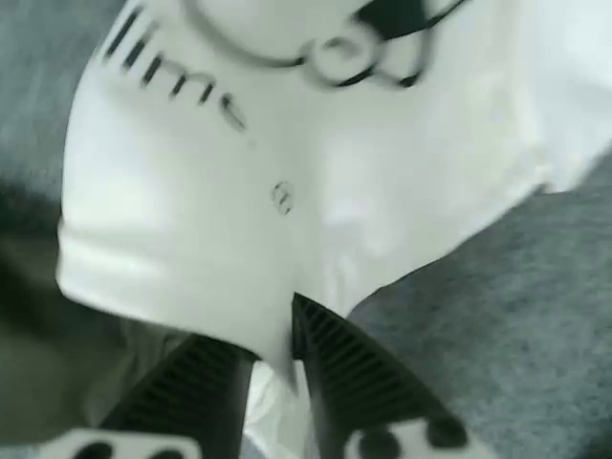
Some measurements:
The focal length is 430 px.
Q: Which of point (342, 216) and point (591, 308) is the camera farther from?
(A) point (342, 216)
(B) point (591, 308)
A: B
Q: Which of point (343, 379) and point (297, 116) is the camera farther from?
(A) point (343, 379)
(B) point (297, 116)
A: B
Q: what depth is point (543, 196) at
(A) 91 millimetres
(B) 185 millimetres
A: B
